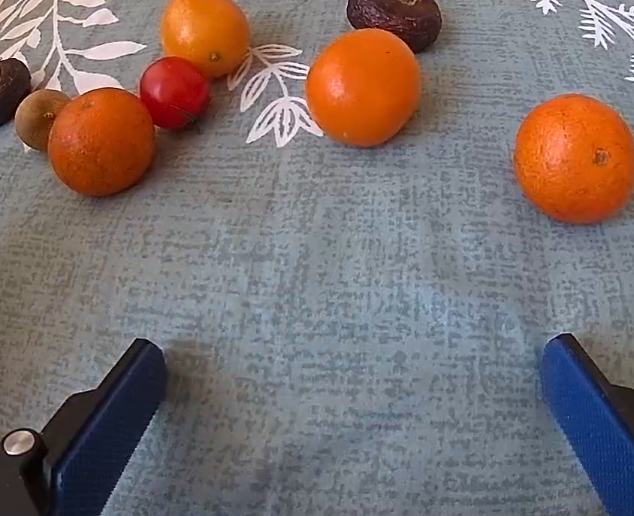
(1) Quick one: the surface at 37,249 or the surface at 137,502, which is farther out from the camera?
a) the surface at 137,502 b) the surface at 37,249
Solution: b
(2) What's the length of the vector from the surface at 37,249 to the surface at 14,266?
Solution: 12 millimetres.
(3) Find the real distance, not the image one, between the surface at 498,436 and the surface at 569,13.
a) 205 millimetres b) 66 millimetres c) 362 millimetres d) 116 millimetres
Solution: a
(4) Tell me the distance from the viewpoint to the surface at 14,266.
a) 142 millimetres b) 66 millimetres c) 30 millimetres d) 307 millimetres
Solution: a
